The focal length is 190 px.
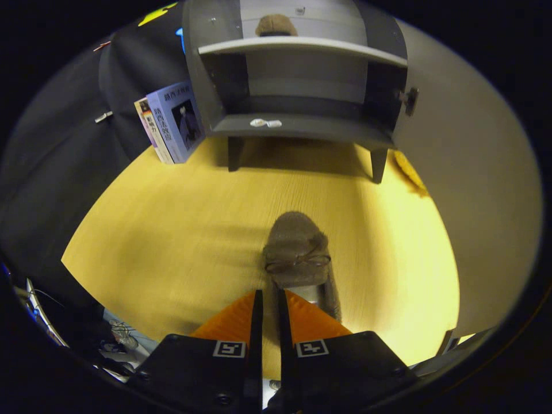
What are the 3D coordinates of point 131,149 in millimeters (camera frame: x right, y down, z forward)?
(-718, -341, 700)

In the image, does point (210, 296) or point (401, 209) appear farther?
point (401, 209)

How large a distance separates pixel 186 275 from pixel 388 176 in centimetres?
47.8

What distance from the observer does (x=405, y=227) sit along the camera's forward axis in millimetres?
295

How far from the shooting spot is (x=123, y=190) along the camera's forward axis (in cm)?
39.4

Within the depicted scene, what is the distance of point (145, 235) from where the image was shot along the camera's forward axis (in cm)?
30.6

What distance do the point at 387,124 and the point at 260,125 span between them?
0.803ft

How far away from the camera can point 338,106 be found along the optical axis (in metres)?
0.379

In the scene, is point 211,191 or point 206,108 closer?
point 206,108

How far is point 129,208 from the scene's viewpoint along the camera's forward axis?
35.2cm

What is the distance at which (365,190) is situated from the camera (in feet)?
1.177

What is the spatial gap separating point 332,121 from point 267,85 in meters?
0.267

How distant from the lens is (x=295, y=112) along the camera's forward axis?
343mm

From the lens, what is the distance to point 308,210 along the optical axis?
13.04 inches

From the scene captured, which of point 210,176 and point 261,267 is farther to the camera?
point 210,176

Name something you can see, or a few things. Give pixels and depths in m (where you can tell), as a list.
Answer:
- brown fuzzy shoe [297,250]
- yellow wooden tabletop [175,241]: 0.300 m
- grey shoe cabinet [301,127]: 0.294 m
- yellow scrap [411,172]: 0.361 m

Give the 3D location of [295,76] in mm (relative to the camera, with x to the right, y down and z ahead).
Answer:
(55, -411, 395)

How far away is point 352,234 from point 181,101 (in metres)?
0.513
